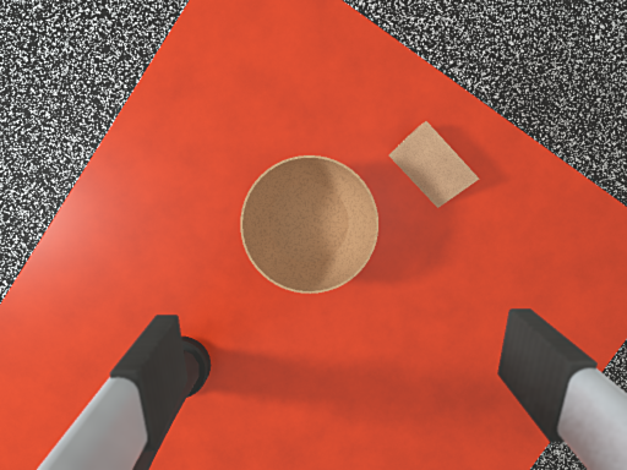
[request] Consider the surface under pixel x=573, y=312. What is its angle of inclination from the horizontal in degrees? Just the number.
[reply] 0
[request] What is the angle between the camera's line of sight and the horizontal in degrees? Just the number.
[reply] 85
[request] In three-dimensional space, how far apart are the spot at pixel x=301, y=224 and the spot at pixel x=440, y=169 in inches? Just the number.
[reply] 8.3
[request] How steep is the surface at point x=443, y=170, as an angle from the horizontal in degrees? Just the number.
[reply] 35
